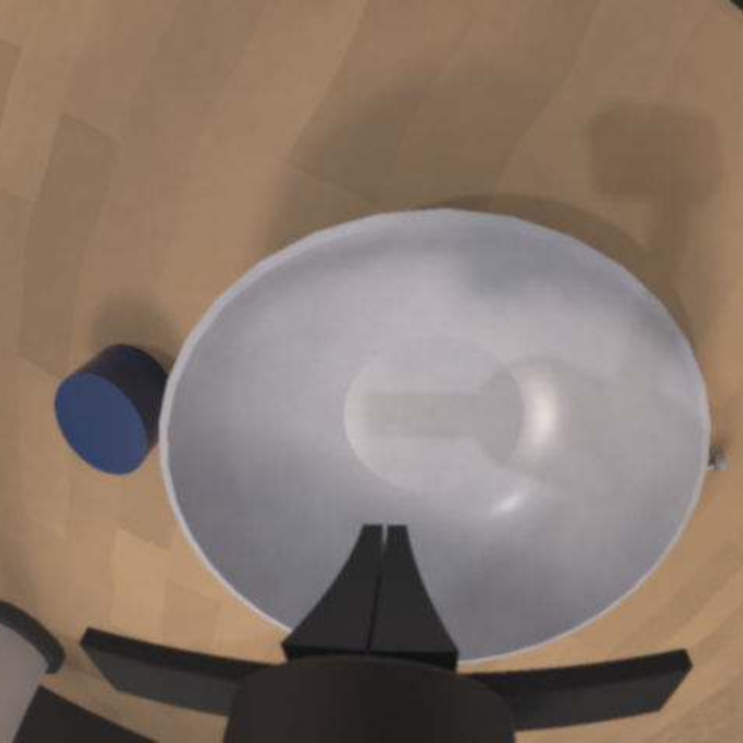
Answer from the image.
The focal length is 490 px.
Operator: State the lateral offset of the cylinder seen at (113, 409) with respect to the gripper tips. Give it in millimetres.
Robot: 117 left
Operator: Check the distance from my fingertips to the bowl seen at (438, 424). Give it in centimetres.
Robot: 8.4
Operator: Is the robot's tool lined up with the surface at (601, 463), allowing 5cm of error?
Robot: No.
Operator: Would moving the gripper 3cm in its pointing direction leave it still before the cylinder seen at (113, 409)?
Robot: Yes.
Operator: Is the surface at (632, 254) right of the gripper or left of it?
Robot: right
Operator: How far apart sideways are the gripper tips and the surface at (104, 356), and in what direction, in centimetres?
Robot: 12.8 left
